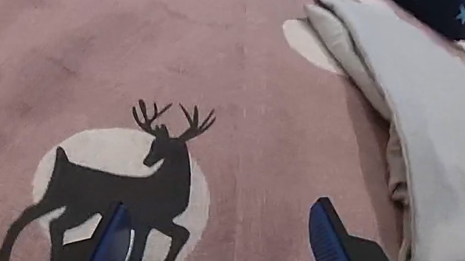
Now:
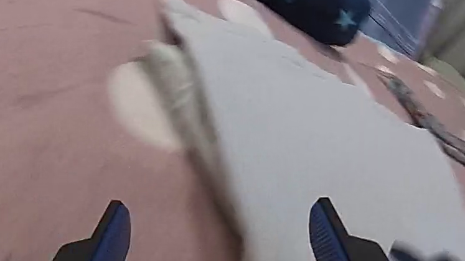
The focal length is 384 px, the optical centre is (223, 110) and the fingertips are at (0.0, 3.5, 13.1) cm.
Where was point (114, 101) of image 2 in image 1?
[287, 39]
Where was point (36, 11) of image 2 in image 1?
out of view
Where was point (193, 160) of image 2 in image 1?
[350, 81]
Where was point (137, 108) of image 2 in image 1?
[304, 46]
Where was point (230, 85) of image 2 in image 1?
[376, 42]
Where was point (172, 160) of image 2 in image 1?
[333, 78]
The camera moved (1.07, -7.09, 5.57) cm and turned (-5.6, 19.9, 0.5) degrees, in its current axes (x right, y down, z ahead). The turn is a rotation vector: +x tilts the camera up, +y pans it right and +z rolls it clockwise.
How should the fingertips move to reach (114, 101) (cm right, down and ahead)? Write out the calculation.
Match in image 1: (287, 39)
Lens distortion: small
Corrected for the turn = (287, 39) rotated by (5.6, -19.9, -0.5) degrees = (151, -1)
Parallax in y = -1 - 101 = -102 px
Pixels from centre = -1 - 110 = -111 px
Depth = (focal length × move down - pixels from centre × move ahead) / parallax = (384 × (-7.09) - (-111) × 5.57) / (-102) = (-2722.56 - (-618.27)) / (-102) = -2104.29 / (-102) = 20.6 cm
Right of the camera ≈ -6.0 cm
Down from the camera ≈ -0.5 cm
From the fingertips = (right, down, depth) - fingertips = (-6.0, -0.5, 20.6) - (0.0, 3.5, 13.1) = (-6.0, -4.0, 7.5) cm
Between the fingers? no
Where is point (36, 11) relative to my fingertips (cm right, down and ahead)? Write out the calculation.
Match in image 1: out of view, so can't triangulate
Estimated depth ≈ 21.0 cm
Right of the camera ≈ -11.5 cm
Down from the camera ≈ -6.1 cm
From the fingertips = (right, down, depth) - fingertips = (-11.5, -6.1, 21.0) - (0.0, 3.5, 13.1) = (-11.5, -9.6, 7.9) cm
Between the fingers? no
